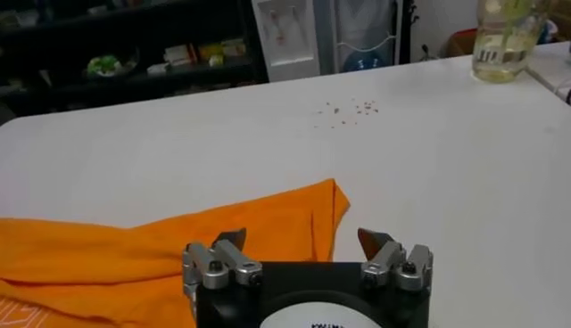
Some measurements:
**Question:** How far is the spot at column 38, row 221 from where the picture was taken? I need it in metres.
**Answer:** 0.426 m

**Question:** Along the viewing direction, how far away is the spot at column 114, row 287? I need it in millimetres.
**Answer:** 332 mm

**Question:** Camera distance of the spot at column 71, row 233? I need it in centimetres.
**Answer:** 39.6 cm

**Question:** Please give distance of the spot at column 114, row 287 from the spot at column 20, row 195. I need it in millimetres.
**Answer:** 341 mm

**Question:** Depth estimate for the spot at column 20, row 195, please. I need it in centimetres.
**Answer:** 51.3 cm

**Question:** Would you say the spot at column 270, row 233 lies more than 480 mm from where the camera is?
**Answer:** no

